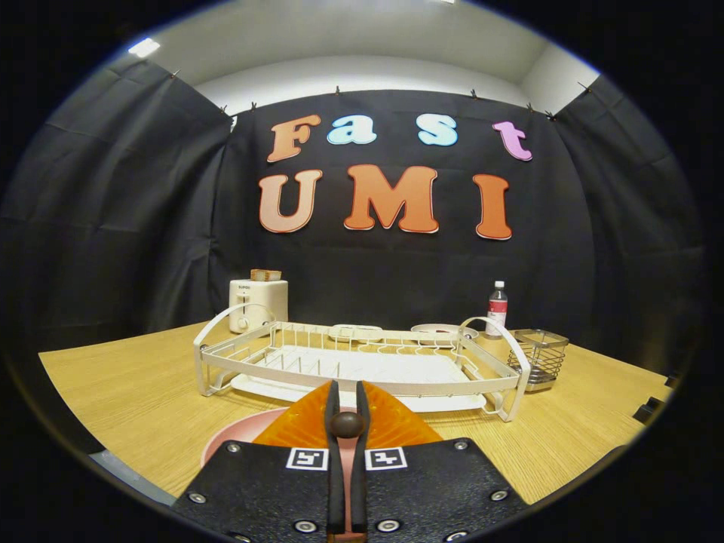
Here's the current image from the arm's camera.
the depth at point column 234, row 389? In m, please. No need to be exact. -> Roughly 0.28 metres from the viewpoint.
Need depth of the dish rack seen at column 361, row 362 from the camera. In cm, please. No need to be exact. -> The dish rack seen at column 361, row 362 sits about 42 centimetres away.
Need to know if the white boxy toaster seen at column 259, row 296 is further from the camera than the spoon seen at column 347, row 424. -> yes
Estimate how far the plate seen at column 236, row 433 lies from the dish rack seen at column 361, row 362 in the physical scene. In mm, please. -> Somewhere around 286 millimetres.
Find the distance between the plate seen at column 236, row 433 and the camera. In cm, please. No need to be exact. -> Maybe 16 centimetres.
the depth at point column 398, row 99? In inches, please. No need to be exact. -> 36 inches from the camera.
